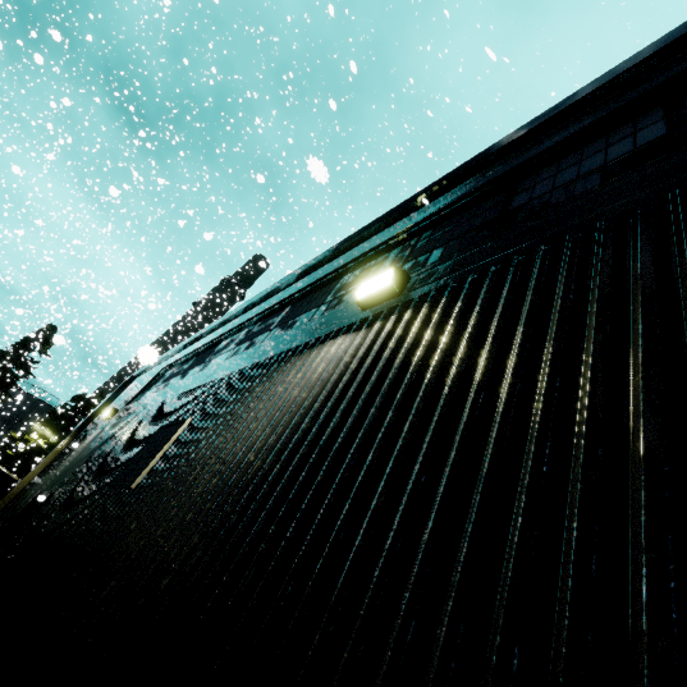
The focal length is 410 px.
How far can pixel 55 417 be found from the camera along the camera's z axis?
4167 centimetres

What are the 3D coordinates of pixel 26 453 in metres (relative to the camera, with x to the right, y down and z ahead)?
(-30.46, 10.60, 38.43)

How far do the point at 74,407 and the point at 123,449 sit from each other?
4455 centimetres

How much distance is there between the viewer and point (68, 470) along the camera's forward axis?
8367 mm

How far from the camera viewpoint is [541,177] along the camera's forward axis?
156 inches

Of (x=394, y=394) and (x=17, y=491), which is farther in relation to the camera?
(x=17, y=491)

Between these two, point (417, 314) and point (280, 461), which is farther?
point (417, 314)

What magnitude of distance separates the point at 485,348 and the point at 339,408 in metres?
1.02

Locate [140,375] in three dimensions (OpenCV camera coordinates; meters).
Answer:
(-6.91, 1.10, 13.77)

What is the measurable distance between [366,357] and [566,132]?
3.01 meters

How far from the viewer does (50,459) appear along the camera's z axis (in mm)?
11764

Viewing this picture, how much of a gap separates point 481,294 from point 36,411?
57.1m

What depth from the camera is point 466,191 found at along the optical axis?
4.71 m

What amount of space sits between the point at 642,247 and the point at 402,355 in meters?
1.36

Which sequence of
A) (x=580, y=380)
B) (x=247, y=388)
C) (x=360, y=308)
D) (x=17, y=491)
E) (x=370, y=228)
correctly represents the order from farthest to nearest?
1. (x=17, y=491)
2. (x=370, y=228)
3. (x=247, y=388)
4. (x=360, y=308)
5. (x=580, y=380)

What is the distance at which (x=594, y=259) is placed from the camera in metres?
2.14

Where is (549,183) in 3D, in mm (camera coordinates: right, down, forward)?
(1818, -1405, 3711)

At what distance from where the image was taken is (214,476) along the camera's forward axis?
125 inches

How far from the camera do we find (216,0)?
24.0 ft

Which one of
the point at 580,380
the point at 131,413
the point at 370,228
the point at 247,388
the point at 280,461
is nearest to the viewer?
the point at 580,380

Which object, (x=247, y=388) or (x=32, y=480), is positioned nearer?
(x=247, y=388)

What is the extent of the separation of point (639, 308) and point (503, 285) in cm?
90

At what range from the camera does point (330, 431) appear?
253 cm
